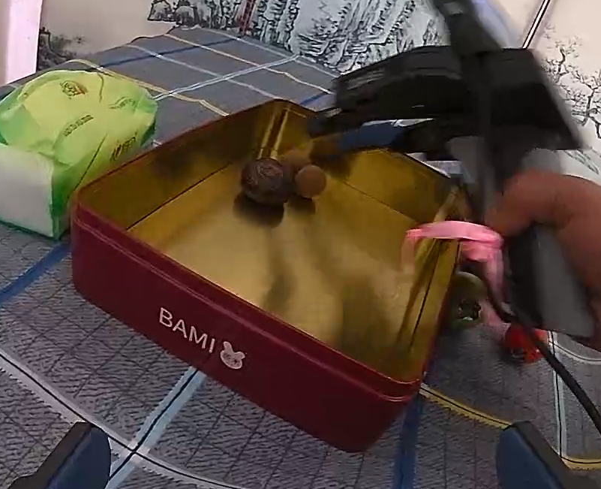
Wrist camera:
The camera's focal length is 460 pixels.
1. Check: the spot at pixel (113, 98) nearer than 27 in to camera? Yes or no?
yes
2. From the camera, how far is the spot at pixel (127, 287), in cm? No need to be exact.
20 cm
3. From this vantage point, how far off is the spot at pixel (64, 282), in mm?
214 mm
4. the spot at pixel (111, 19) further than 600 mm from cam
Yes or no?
yes
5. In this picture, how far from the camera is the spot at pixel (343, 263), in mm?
302 mm
